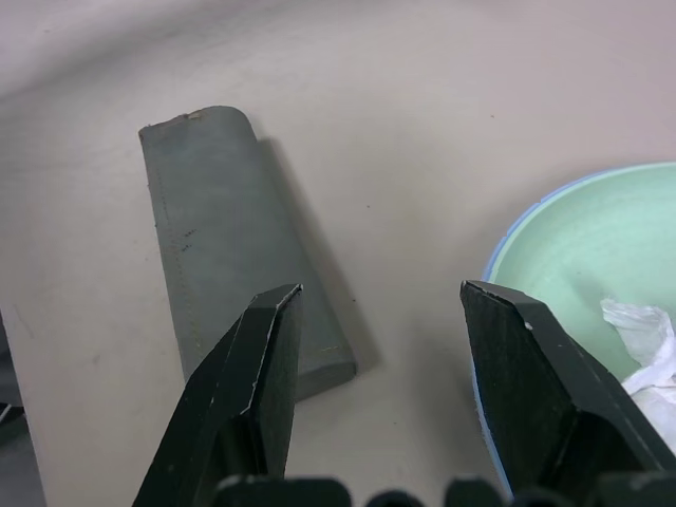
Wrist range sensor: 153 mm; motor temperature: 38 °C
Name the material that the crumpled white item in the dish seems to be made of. Thin paper, like tissue
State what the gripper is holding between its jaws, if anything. The gripper is holding nothing; its jaws are open with only the bare surface visible between them.
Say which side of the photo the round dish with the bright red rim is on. The round dish is on the right, but its rim is blue, not red.
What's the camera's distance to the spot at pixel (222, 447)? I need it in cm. Close to 5.2 cm.
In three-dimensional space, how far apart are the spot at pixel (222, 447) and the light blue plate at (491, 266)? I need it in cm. My estimate is 9.0 cm.
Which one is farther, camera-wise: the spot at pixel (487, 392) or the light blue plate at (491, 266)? the light blue plate at (491, 266)
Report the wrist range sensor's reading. 153 mm
